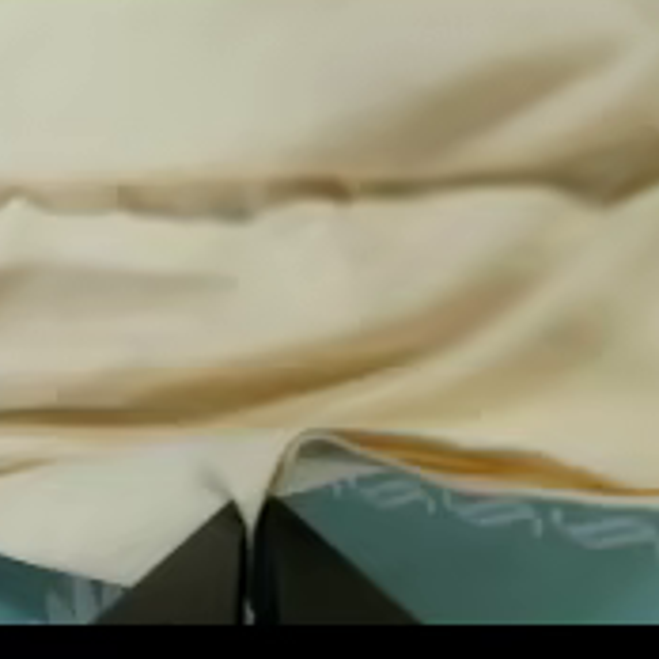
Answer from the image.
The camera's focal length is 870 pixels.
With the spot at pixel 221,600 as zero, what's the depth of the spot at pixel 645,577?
~4.3 inches.
